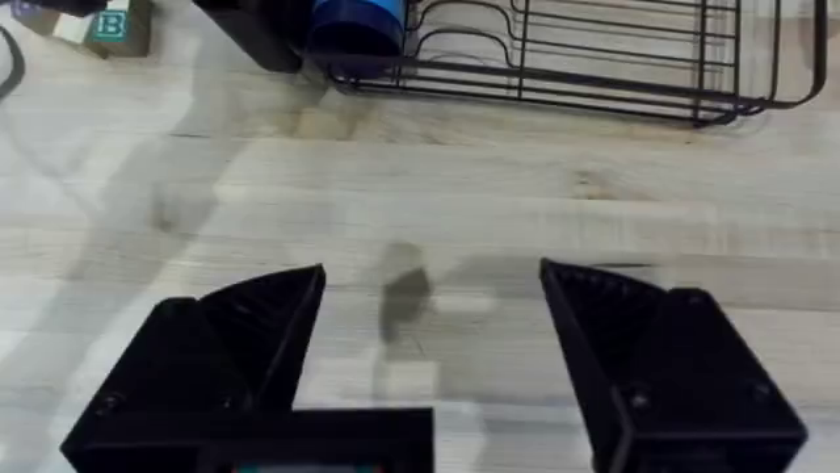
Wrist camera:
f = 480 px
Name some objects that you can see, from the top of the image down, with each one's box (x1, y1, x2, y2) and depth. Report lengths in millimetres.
- black wire rack: [304, 0, 828, 126], 455 mm
- blue cup: [307, 0, 406, 79], 362 mm
- wooden letter block: [92, 0, 151, 56], 430 mm

